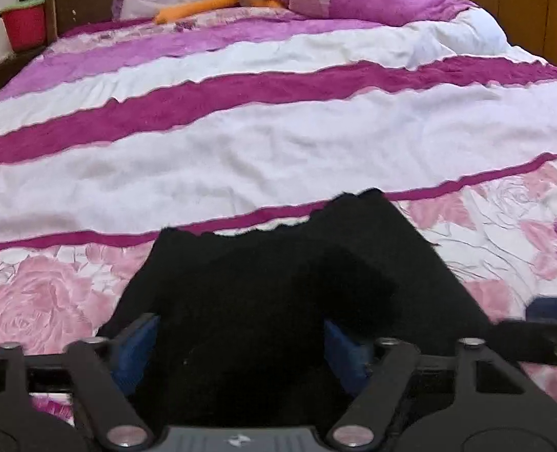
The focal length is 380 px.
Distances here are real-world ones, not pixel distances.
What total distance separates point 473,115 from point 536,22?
1.799 meters

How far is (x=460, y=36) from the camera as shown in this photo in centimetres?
74.0

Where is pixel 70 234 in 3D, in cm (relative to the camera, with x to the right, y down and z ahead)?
(-18.3, 0.7, 30.4)

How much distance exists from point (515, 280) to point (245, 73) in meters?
0.536

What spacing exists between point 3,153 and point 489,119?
27.66 inches

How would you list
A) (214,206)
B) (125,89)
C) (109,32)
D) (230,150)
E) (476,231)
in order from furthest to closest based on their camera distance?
(109,32) > (125,89) > (230,150) > (214,206) > (476,231)

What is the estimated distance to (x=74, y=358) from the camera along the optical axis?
8.3 centimetres

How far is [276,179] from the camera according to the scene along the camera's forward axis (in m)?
0.351

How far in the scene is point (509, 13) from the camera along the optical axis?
1.636m

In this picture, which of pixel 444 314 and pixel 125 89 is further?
pixel 125 89

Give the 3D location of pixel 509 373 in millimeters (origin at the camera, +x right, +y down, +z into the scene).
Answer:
(57, 35, 76)

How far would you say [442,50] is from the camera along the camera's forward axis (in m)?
0.700

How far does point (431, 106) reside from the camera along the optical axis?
442mm

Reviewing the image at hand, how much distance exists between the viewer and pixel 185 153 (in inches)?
15.17

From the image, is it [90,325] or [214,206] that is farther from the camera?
[214,206]

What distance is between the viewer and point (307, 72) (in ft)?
2.029

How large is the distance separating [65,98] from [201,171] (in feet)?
1.708

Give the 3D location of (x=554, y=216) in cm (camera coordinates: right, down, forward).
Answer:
(27.1, -1.1, 30.3)

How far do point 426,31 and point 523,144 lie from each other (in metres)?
0.451

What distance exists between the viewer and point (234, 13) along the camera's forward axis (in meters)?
1.180

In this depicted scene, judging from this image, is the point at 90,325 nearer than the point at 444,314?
No

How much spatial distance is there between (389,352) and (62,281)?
254 mm

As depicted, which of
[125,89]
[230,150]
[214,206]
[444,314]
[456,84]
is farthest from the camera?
[125,89]
